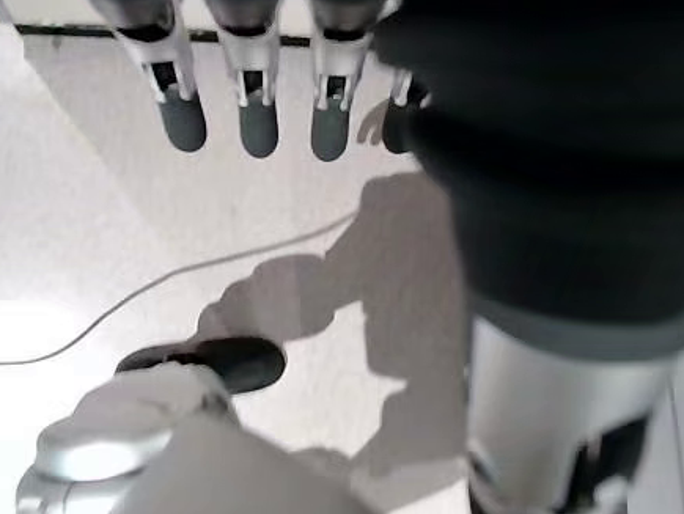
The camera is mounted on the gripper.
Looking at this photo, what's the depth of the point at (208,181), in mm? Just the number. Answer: 568
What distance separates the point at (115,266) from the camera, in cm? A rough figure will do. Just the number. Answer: 52
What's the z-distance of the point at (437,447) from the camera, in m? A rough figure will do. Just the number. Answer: 0.57
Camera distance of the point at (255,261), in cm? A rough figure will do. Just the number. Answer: 56
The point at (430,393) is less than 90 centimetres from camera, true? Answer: yes
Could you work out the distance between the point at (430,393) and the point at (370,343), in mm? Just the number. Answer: 94
